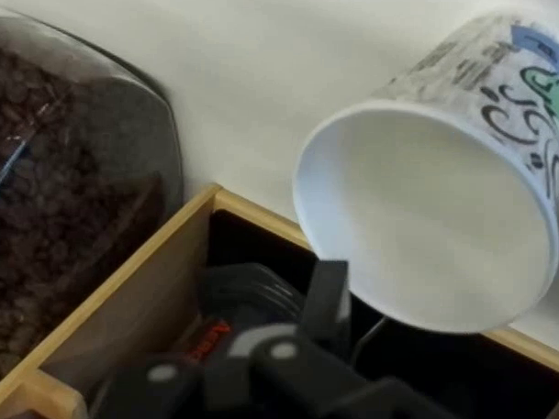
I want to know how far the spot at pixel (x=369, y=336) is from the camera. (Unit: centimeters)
37.7

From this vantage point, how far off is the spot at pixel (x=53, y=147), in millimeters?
324

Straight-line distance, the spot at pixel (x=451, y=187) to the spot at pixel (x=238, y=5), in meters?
0.186

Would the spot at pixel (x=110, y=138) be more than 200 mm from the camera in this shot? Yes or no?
Yes

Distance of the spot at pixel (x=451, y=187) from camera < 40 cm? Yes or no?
Yes

